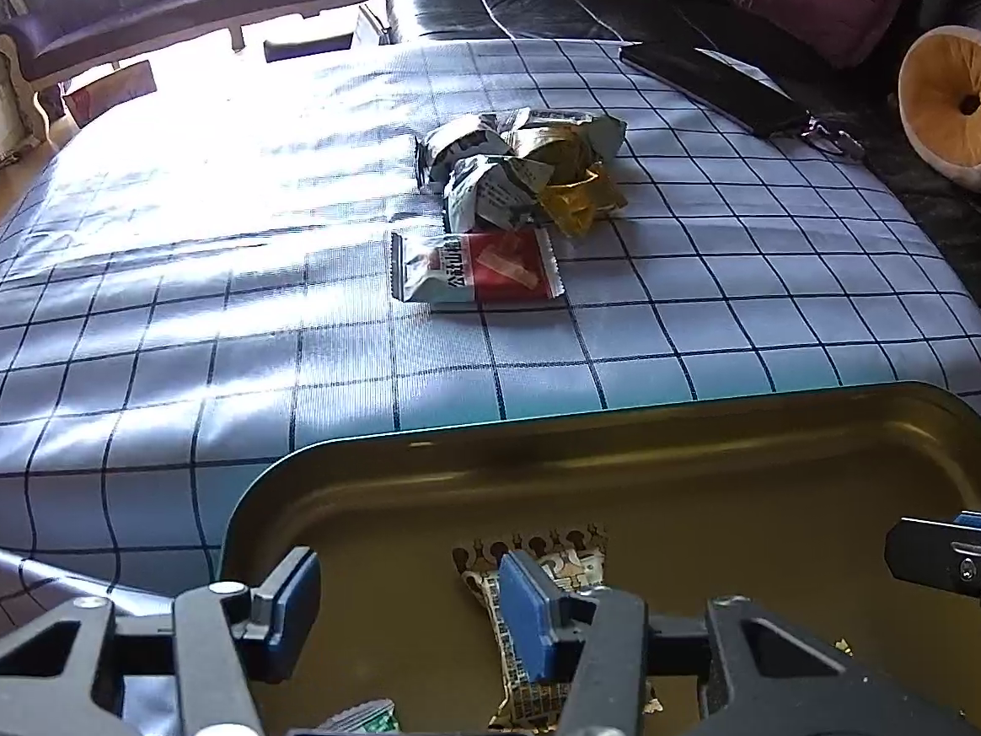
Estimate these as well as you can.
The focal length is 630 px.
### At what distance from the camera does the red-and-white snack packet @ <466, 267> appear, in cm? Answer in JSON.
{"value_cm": 28.7}

